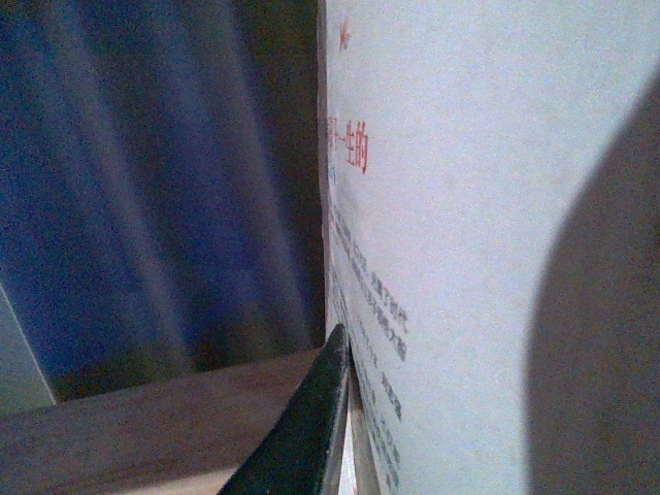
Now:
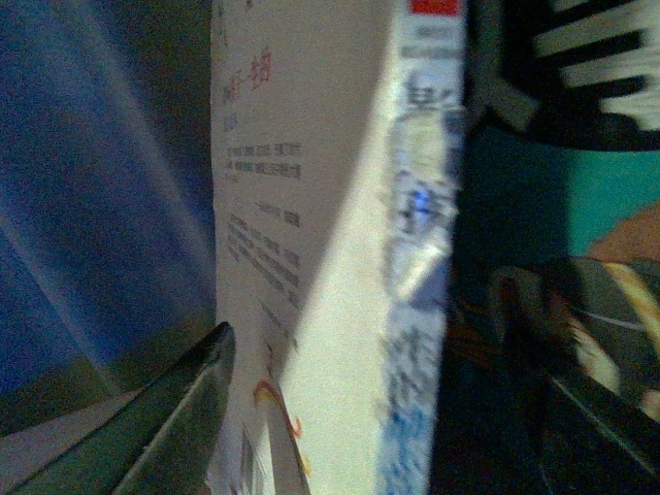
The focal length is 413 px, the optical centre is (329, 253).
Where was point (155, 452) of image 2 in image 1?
on the gripper
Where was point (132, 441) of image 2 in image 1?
on the gripper
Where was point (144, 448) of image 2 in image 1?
on the gripper
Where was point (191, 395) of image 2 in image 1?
on the gripper
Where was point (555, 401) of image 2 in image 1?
on the gripper
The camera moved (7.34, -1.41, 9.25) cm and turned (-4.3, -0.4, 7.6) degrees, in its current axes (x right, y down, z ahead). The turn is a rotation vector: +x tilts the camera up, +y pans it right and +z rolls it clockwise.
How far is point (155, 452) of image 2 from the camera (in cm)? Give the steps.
Same point in image 1: it moves with the camera, so can't triangulate
Depth: about 6.6 cm
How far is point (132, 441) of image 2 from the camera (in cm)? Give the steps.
Same point in image 1: it moves with the camera, so can't triangulate
Depth: about 6.3 cm
